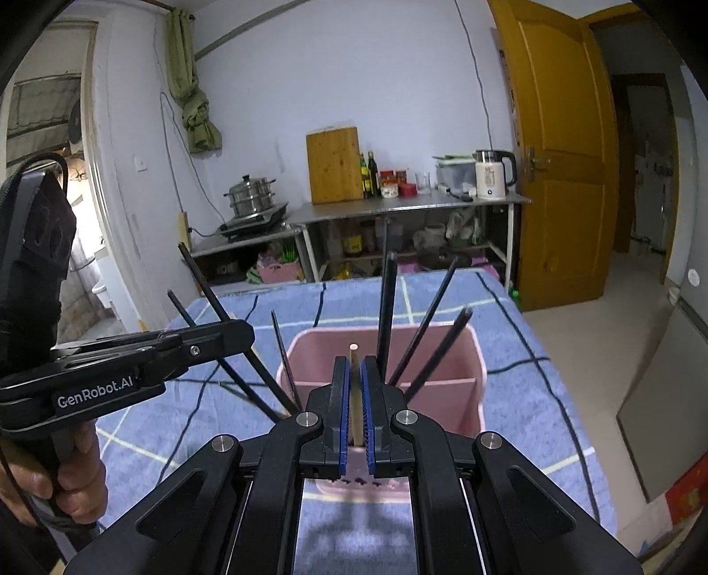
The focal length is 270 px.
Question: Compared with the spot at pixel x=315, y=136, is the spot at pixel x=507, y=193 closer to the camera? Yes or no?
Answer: yes

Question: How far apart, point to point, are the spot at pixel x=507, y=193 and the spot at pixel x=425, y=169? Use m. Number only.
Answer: 0.53

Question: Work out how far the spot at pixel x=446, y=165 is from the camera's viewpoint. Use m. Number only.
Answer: 1.24

